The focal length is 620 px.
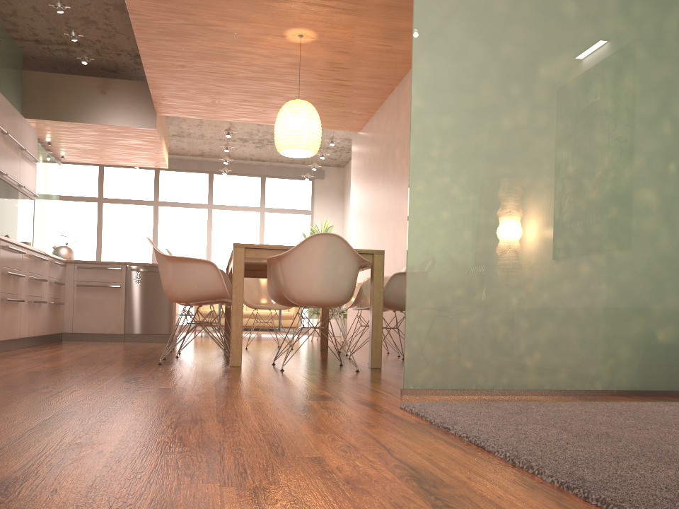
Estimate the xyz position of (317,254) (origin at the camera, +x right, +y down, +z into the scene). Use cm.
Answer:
(-14, 0, 388)

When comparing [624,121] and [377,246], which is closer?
[624,121]

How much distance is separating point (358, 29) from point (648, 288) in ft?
11.4

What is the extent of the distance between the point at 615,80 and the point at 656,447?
6.79 feet

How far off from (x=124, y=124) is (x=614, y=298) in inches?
255

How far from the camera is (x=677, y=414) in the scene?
225 centimetres

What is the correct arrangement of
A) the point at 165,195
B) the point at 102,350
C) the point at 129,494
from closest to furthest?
the point at 129,494 → the point at 102,350 → the point at 165,195

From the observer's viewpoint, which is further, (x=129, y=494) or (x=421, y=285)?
(x=421, y=285)

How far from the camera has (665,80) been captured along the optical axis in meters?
3.17

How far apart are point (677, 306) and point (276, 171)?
1013cm

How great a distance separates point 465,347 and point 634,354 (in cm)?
87

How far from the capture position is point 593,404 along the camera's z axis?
2486 millimetres

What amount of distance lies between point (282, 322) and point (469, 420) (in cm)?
867

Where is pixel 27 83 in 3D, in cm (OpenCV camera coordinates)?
(-373, -204, 764)

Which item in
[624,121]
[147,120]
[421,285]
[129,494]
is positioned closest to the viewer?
[129,494]

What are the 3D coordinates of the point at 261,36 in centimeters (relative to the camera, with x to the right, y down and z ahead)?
(-69, -190, 568)

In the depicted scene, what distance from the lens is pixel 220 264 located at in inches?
482

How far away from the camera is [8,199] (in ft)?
23.3

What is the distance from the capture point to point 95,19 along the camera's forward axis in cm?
677

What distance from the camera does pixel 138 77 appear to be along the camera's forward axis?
8338 millimetres

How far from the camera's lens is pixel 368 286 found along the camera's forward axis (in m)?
5.26

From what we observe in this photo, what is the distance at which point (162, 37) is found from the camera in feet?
18.8

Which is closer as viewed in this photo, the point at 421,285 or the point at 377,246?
the point at 421,285
